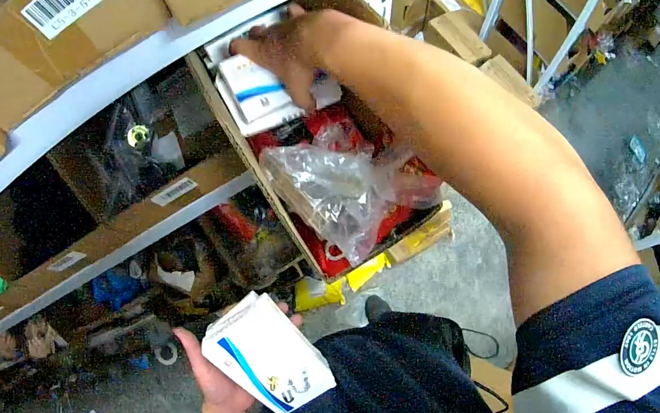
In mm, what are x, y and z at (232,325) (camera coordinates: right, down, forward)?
(-94, 121, 328)

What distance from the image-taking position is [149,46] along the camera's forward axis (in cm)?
21.7

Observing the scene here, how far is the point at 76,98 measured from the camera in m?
0.213

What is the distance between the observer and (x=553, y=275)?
149 millimetres

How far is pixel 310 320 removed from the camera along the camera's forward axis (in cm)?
141.6

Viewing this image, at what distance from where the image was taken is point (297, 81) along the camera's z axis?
35.2cm

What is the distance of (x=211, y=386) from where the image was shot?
0.356m

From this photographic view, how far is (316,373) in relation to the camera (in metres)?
0.356

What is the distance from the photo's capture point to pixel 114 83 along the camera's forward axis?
0.220m

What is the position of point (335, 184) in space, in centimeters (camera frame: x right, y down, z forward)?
(0.5, -2.2, 35.6)

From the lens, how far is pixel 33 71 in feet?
0.477
